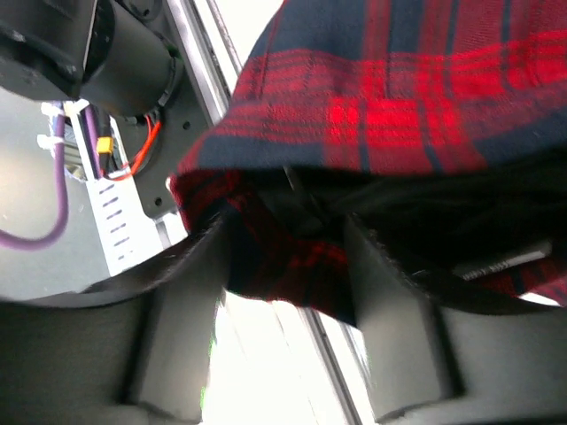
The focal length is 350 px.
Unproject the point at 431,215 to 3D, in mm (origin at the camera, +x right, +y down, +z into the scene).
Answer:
(66, 5, 158)

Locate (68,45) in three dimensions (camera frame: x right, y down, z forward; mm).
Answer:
(-101, -74, 165)

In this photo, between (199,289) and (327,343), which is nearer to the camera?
(199,289)

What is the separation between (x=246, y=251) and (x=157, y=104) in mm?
145

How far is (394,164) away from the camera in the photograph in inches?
4.73

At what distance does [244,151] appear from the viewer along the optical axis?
12.3cm

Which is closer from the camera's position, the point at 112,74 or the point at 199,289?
the point at 199,289

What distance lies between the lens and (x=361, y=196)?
0.533ft

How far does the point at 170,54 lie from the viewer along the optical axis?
243mm

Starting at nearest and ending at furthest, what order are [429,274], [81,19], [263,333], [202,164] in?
[429,274]
[202,164]
[81,19]
[263,333]

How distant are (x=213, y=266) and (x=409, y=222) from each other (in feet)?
0.310

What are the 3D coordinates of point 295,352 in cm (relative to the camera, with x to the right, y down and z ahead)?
(0.7, 9.7, 22.7)

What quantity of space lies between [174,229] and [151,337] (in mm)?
207

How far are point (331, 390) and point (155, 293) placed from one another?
0.617 feet

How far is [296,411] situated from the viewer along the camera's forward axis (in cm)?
21.9

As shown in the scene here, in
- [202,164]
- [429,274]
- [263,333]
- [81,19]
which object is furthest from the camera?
[263,333]

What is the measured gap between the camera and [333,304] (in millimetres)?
147

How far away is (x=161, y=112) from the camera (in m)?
0.259

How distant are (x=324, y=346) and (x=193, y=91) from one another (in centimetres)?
19.6

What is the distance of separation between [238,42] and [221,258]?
0.679ft

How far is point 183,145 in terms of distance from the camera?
25.4cm

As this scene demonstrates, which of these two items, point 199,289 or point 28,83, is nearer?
point 199,289

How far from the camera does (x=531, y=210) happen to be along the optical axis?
0.147 meters
